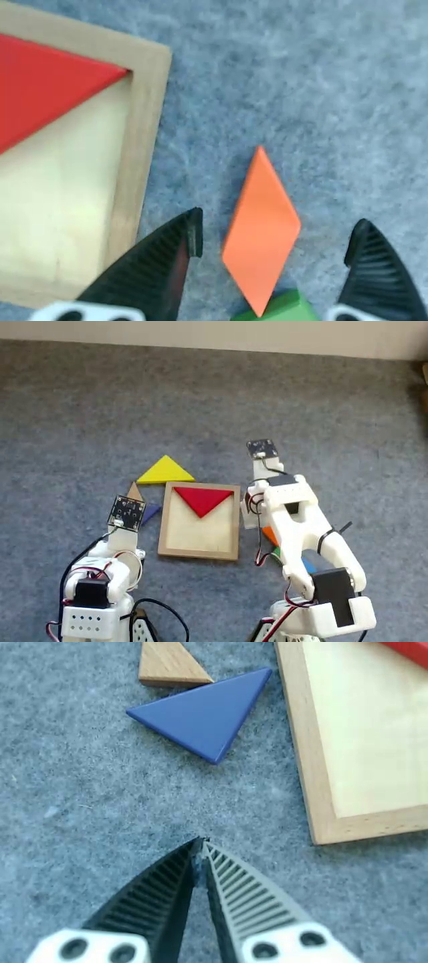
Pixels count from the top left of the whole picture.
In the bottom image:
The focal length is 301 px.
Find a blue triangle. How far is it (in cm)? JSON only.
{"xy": [204, 715], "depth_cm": 12.7}
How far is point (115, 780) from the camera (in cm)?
13.9
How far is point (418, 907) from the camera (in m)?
0.12
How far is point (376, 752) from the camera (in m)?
0.12
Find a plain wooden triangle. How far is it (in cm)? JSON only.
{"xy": [170, 665], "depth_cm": 13.2}
